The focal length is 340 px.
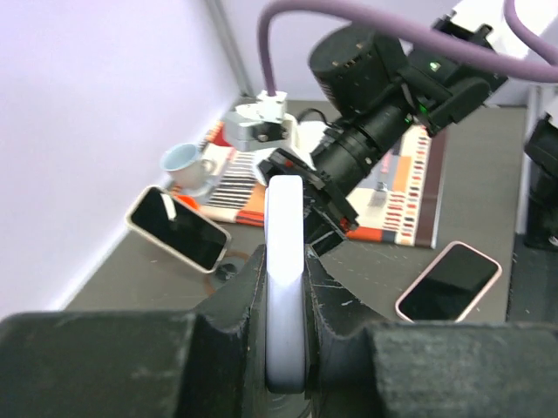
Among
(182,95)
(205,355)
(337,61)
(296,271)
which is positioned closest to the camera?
(205,355)

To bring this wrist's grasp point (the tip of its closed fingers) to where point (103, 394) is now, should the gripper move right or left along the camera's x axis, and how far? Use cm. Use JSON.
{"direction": "left", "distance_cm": 1.7}

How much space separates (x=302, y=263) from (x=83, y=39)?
0.719 meters

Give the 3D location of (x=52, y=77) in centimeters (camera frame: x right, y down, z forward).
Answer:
(-40.5, -23.3, 59.1)

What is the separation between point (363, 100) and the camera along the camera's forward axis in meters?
0.285

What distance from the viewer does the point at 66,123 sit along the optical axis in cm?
62.3

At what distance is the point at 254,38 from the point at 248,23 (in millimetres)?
42

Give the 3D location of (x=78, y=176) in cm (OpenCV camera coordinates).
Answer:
(-40.1, -6.5, 65.9)

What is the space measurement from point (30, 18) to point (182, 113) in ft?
1.167

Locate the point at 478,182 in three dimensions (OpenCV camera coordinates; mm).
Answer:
(337, -47, 585)

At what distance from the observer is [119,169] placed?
2.413 feet

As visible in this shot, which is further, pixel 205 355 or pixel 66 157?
pixel 66 157

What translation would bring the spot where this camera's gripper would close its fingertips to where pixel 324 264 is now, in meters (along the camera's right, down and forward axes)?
(0.067, 0.071, 0.412)

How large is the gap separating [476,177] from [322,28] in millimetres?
485

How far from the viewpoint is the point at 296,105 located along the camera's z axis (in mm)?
896

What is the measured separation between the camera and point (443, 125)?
30.1 cm

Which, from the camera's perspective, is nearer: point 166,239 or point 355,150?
point 355,150

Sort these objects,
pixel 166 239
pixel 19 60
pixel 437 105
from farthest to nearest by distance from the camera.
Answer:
pixel 19 60 > pixel 166 239 > pixel 437 105

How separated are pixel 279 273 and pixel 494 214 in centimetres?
54.6

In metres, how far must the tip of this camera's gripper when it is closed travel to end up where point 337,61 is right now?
0.179

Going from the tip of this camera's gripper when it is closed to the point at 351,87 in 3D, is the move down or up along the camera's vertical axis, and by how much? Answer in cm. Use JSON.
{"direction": "up", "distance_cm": 11.8}

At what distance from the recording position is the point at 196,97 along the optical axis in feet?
2.930

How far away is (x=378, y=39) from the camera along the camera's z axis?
256 millimetres

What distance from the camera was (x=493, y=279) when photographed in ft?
1.520

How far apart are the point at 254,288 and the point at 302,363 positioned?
2.9cm

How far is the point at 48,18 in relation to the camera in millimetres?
571

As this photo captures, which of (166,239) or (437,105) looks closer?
(437,105)
